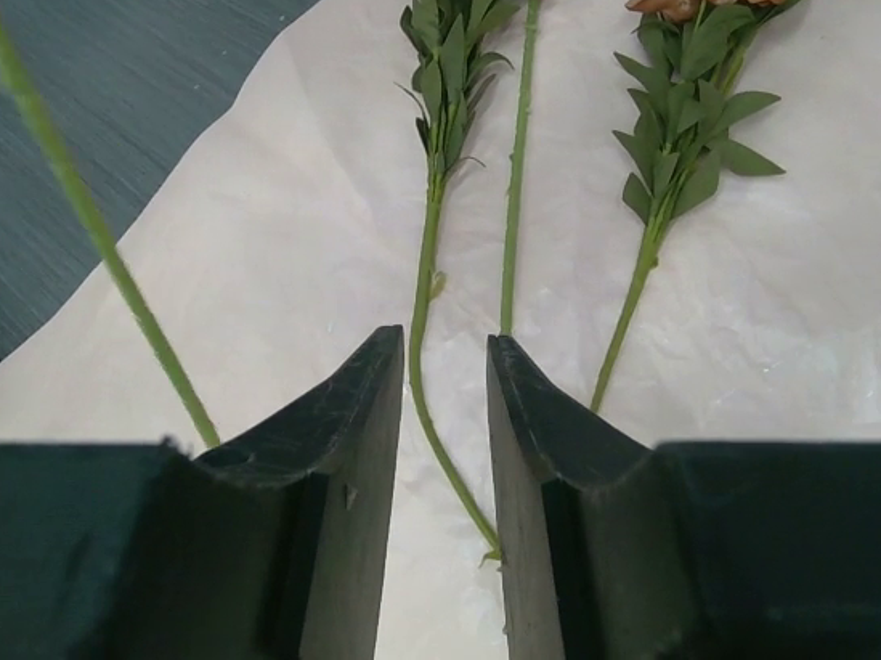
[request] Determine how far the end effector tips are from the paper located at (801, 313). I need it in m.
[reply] 0.198 metres
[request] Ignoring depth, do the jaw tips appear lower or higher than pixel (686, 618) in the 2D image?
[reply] higher
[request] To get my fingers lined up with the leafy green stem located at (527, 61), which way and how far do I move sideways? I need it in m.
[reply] 0.042 metres right
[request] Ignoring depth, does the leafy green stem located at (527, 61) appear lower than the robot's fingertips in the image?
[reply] no
